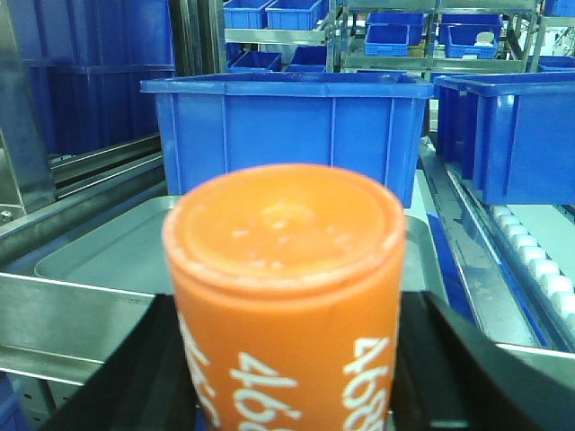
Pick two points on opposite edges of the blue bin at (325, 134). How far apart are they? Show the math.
Real size: about 32.6 cm
Opposite edges: (159, 126), (418, 140)
Size in the image = sqrt((418 - 159)^2 + (140 - 126)^2) = 259 px
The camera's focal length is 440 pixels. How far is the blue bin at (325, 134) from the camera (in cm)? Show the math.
Distance = focal length * real size / size in the image = 440 * 32.6 / 259 = 55.4 cm
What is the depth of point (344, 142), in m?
0.545
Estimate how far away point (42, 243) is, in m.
0.505
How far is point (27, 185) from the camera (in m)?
0.508
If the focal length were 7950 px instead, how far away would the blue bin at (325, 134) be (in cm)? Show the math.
Distance = focal length * real size / size in the image = 7950 * 32.6 / 259 = 1000.7 cm
